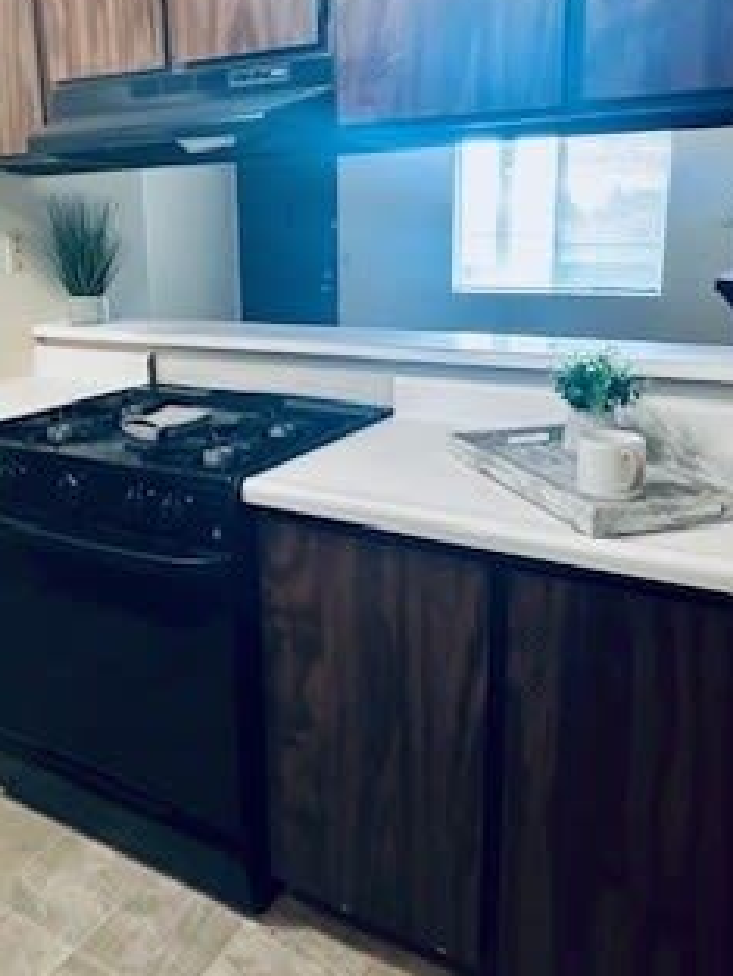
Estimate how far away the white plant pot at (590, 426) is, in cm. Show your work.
Edges: (563, 430), (620, 430)
True size ≈ 9.7 cm
Size in the image = 620 − 563 = 57 px
Focal length ≈ 810 px
Distance from the camera = focal length × true size ÷ size in the image = 810 × 9.7 ÷ 57 = 137.8 cm
